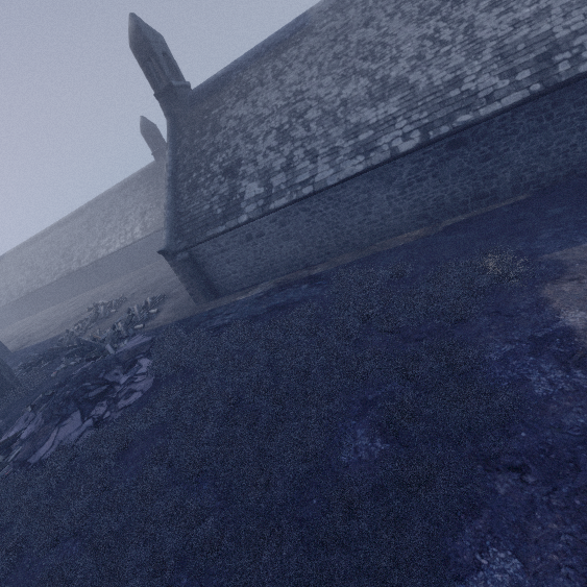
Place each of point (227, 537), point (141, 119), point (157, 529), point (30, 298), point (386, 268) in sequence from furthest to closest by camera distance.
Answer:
point (30, 298)
point (141, 119)
point (386, 268)
point (157, 529)
point (227, 537)

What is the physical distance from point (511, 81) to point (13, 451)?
20.5 metres

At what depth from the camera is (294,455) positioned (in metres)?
5.96

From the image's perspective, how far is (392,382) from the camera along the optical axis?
6.88m

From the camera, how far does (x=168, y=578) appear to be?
16.1 feet

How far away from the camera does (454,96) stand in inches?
445

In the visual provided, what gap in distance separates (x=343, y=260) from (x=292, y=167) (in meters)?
4.27

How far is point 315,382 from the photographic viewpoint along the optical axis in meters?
7.43

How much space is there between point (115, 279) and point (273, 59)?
105 ft

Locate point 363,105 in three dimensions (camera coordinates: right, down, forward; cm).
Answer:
(258, -696, 1283)

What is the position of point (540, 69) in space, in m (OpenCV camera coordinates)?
(7.19, -6.52, 10.29)

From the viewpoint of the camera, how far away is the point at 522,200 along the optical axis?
11.3 metres

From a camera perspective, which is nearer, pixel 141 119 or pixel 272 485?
pixel 272 485

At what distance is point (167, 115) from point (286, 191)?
9.67 m

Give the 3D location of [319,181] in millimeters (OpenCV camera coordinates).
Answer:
(964, -4200, 12859)

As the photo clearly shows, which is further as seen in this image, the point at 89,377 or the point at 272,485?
the point at 89,377

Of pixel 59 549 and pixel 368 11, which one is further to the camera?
pixel 368 11

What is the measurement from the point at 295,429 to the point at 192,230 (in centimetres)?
1161

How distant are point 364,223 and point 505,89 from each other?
18.7 ft

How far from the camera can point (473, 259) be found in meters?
9.05

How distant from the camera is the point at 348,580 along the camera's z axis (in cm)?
393

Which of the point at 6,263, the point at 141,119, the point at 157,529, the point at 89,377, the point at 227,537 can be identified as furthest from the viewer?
the point at 6,263

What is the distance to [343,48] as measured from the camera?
46.0ft
